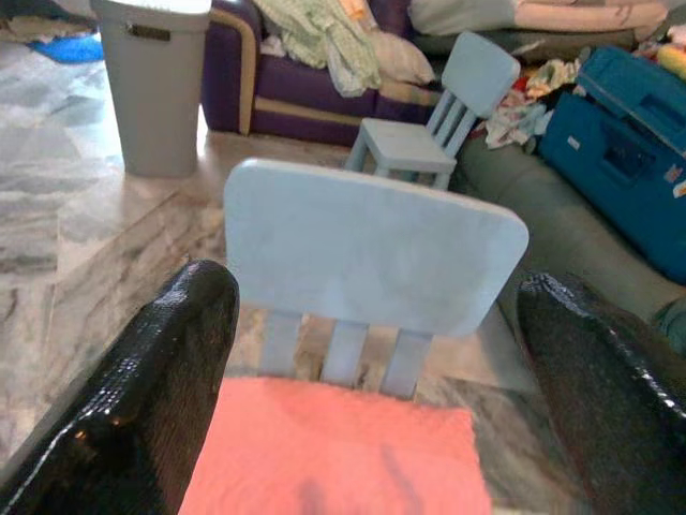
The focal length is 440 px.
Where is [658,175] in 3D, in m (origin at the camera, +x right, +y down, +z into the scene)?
(0.625, -0.165, 0.864)

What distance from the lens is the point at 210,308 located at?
0.08m

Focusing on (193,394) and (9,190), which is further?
(9,190)

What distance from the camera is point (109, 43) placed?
45.74 inches

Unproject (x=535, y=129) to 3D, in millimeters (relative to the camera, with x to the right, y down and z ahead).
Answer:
(537, -366, 1231)

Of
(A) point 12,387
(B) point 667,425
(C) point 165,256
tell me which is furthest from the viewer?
(C) point 165,256

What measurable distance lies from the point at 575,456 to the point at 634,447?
17mm

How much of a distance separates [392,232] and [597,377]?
43.5 centimetres

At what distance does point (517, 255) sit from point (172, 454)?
0.52 meters

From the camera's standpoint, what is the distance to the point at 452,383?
107.9cm

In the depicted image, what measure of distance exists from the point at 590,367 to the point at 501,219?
1.504 ft

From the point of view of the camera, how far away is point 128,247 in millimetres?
1176

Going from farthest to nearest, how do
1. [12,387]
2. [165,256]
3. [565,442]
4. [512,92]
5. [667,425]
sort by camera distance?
[512,92] → [165,256] → [12,387] → [565,442] → [667,425]

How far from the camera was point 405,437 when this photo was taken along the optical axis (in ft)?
1.78

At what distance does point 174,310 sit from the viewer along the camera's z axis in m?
0.07

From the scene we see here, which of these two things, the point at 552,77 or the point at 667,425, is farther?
the point at 552,77

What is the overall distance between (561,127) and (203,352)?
126.2 cm

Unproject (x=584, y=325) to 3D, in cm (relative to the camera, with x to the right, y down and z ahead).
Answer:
(4.2, 1.2, 7.6)

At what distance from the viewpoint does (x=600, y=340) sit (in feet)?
0.24

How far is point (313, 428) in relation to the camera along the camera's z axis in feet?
1.71

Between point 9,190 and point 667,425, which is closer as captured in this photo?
point 667,425

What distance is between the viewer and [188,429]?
74 millimetres

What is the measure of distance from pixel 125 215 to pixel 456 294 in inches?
42.55
